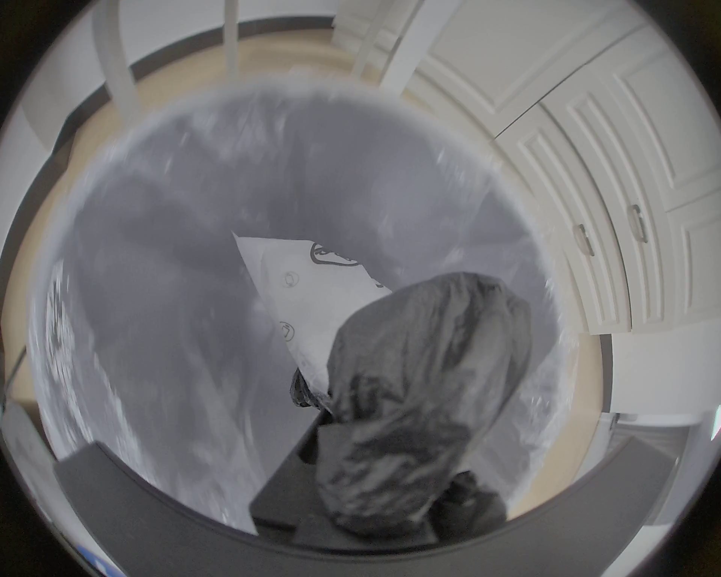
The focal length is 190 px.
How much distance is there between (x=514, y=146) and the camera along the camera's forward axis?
0.383m

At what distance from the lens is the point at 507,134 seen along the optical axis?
0.374 metres
